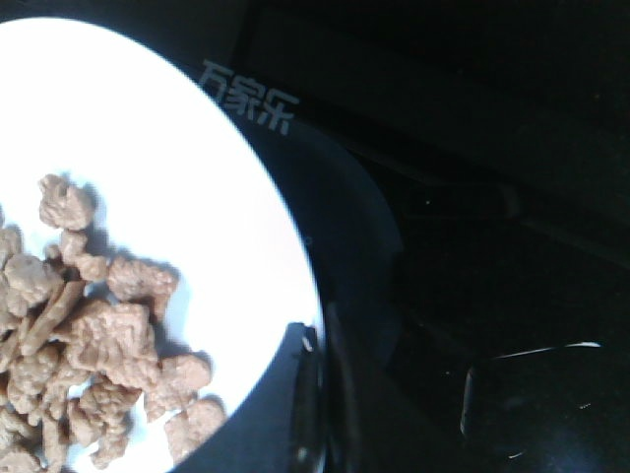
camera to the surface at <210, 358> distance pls Approx. 13.6cm.
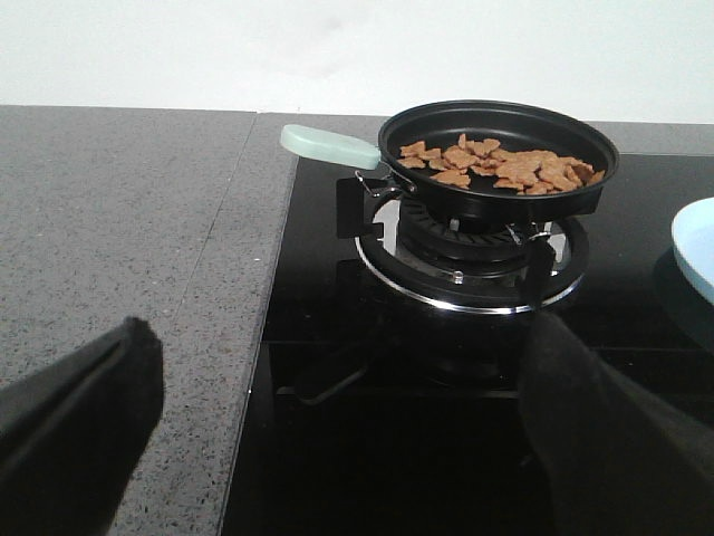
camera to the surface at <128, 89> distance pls Approx. 64.8cm.
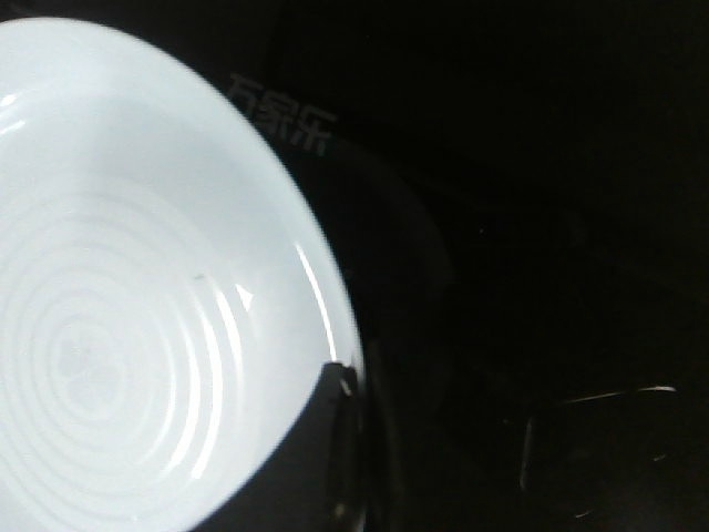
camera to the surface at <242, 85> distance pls Approx. 19.6cm.
